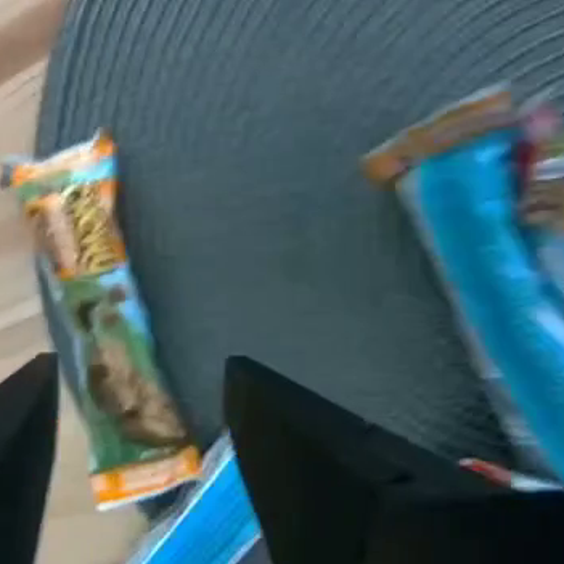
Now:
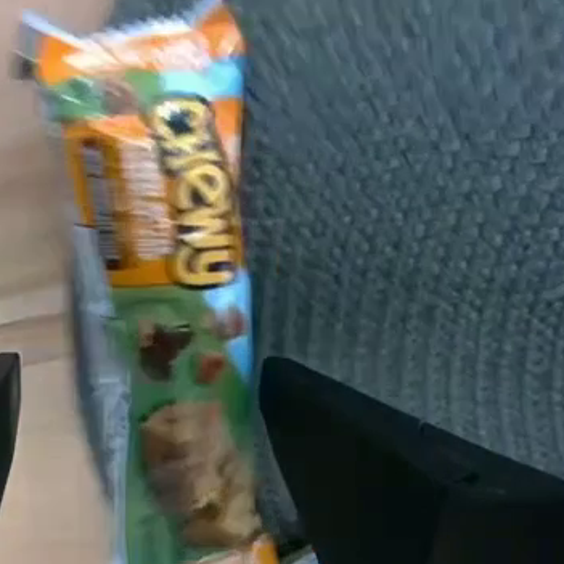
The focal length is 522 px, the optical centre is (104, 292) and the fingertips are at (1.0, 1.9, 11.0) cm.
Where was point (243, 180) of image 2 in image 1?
[114, 215]
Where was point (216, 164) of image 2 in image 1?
[99, 210]
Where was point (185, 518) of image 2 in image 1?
[119, 417]
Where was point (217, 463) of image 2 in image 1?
[129, 379]
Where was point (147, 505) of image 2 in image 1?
[98, 412]
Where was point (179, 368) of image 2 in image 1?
[94, 322]
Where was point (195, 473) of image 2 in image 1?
[116, 385]
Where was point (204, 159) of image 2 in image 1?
[92, 209]
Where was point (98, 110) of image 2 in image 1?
[38, 195]
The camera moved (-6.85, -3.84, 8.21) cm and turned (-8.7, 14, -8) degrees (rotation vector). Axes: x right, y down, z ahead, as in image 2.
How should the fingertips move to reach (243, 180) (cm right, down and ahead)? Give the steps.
Match in image 1: (114, 215)
Lens distortion: small
Without the rotation = (114, 215) rotated by (8.7, -14, 8) degrees = (0, 122)
Shift in x = 0 - 243 = -243 px
Pixels from centre = 0 - 104 = -104 px
Depth = (focal length * move right - pixels from centre * move ahead) / shift = (522 * (-6.85) - (-104) * 8.21) / (-243) = (-3575.7 - (-853.84)) / (-243) = -2721.86 / (-243) = 11.2 cm
Right of the camera = (x - centre x) * depth / focal length = (243 - 104) * 11.2 / 522 = 3.0 cm
Down from the camera = (y - centre y) * depth / focal length = (180 - 292) * 11.2 / 522 = -2.4 cm
Offset = (right, down, depth) - fingertips = (3.0, -2.4, 11.2) - (1.0, 1.9, 11.0) = (2.0, -4.3, 0.2) cm
Between the fingers? no
